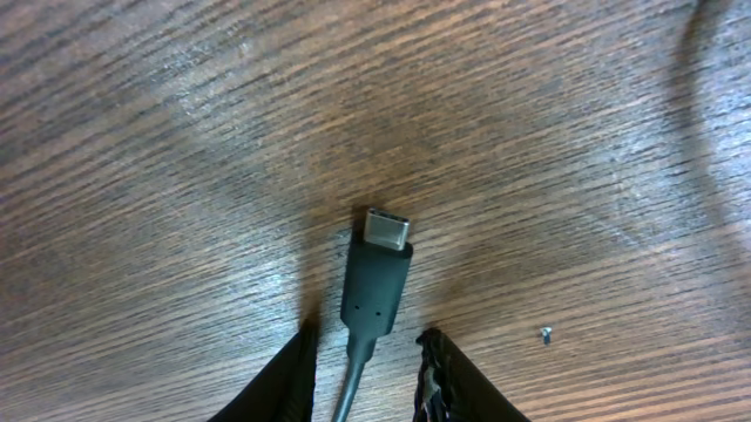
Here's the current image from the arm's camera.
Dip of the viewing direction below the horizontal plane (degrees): 59
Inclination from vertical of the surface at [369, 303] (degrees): 80
